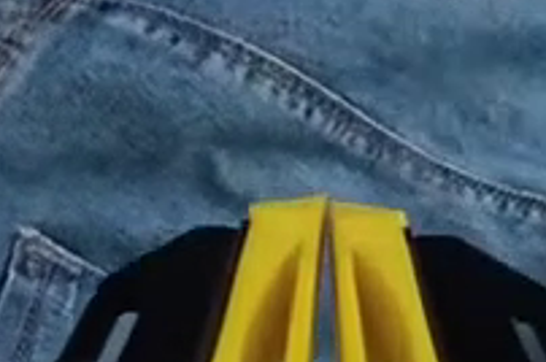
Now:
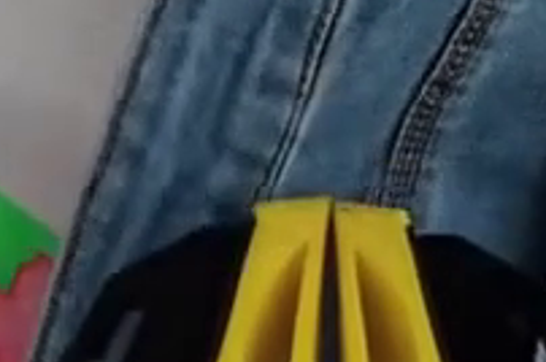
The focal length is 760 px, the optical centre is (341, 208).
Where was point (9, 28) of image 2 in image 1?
out of view
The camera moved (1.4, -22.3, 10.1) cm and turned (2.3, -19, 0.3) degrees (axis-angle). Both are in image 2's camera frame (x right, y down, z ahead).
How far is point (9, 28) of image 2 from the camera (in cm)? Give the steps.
Match in image 1: out of view, so can't triangulate
Depth ≈ 20.1 cm
